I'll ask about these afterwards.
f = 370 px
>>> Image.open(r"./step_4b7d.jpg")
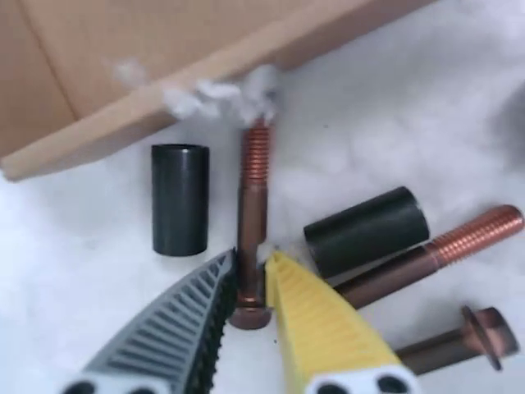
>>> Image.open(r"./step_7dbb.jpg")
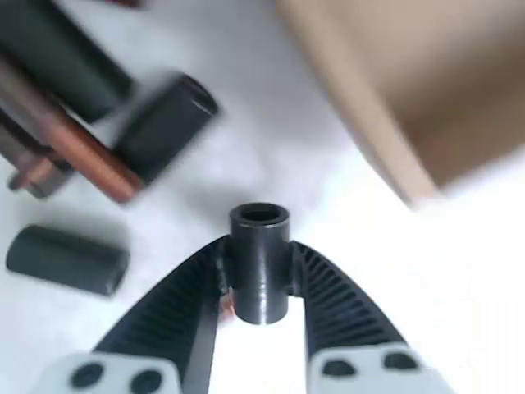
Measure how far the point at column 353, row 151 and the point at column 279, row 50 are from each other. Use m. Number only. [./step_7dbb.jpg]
0.037
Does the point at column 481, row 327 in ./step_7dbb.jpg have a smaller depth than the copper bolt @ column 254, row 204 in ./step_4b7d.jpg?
nope
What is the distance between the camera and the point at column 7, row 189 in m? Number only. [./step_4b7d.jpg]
0.136
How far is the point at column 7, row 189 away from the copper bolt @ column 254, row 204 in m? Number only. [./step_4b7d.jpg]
0.092
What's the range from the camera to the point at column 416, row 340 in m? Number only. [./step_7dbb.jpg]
0.147
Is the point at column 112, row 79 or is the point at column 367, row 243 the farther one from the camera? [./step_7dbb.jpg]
point at column 367, row 243
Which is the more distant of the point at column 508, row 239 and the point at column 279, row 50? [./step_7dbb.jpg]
point at column 508, row 239
